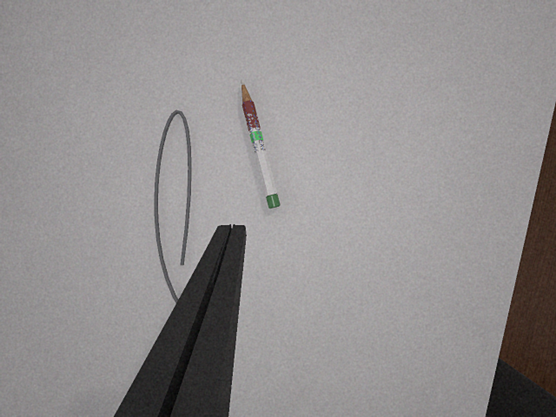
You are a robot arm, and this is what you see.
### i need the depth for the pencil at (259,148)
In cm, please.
Approx. 18.4 cm.

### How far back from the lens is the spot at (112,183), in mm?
Approx. 196 mm.

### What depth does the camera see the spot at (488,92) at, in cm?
Approx. 19.0 cm.

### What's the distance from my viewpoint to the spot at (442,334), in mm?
Approx. 193 mm.

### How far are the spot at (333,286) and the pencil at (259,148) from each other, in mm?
Approx. 136 mm.

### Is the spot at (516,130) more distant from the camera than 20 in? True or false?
False.

